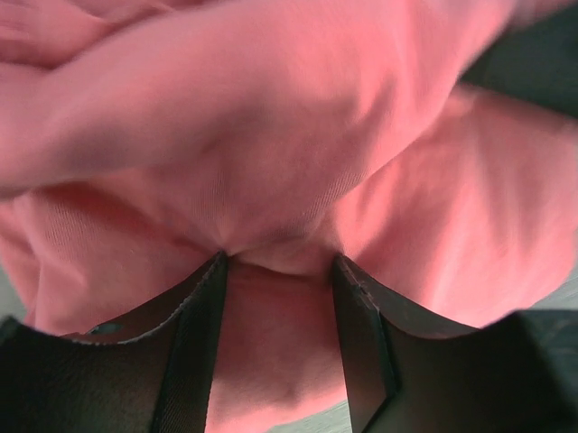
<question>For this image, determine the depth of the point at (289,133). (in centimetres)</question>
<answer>11.9</answer>
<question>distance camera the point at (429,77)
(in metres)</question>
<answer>0.122</answer>
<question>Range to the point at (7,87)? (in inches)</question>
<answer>4.2</answer>
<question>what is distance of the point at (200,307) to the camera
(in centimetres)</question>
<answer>9.9</answer>
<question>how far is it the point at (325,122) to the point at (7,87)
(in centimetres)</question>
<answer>9.9</answer>
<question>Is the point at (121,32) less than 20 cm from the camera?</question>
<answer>yes</answer>
